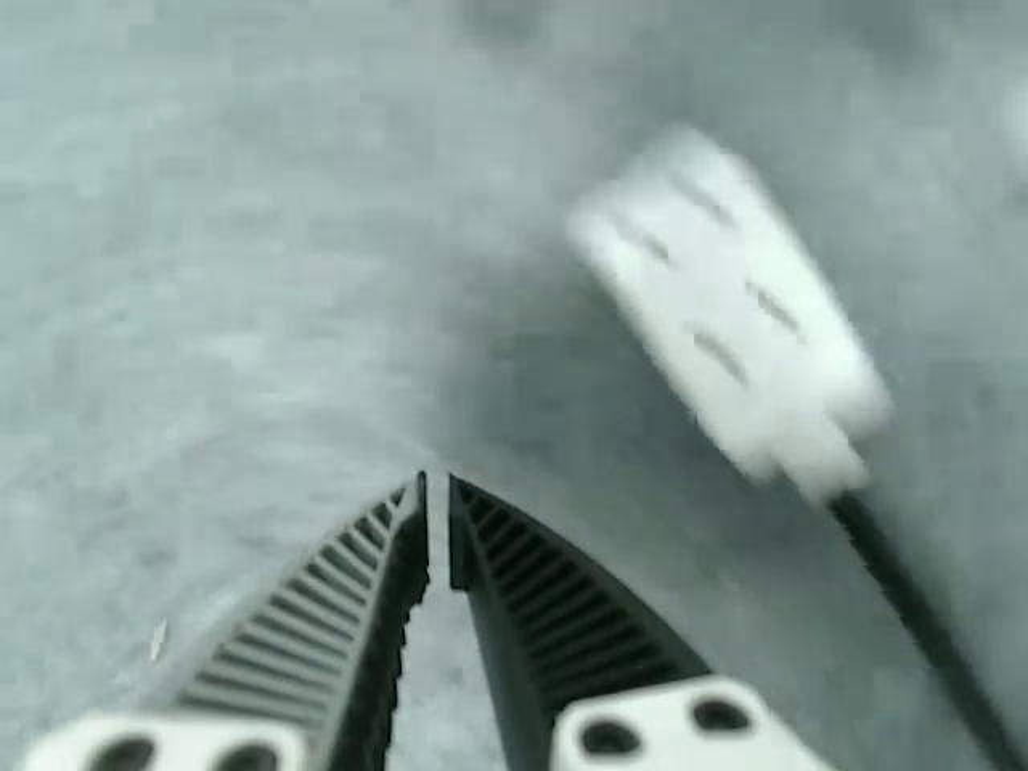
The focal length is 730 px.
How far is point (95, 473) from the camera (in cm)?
16.2
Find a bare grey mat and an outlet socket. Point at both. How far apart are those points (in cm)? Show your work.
Bare grey mat: at (211, 273), depth ≈ 15.3 cm
Outlet socket: at (725, 305), depth ≈ 11.1 cm
Offset across the image ≈ 9.5 cm
Depth offset = 15.3 − 11.1 = 4.2 cm
Straight-line distance = √(offset across the image² + depth offset²) = √(9.5² + 4.2²) = 10.4 cm
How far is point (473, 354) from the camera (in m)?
0.140
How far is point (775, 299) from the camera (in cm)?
10.8
